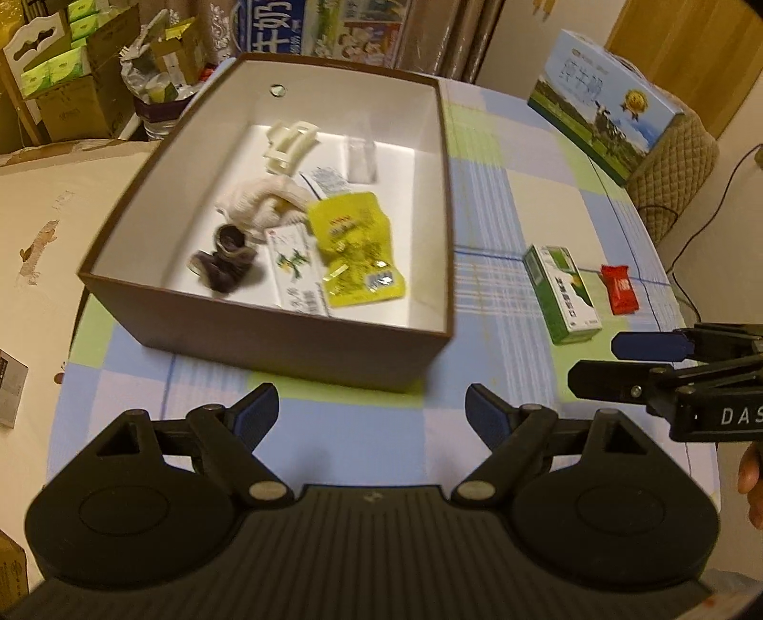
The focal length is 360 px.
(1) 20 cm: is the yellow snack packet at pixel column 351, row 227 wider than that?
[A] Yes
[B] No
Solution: B
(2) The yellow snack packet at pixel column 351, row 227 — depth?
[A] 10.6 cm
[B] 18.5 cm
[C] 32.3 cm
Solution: C
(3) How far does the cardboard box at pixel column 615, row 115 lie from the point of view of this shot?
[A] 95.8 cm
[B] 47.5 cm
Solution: B
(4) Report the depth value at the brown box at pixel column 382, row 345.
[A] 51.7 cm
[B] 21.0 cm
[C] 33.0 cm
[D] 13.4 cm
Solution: B
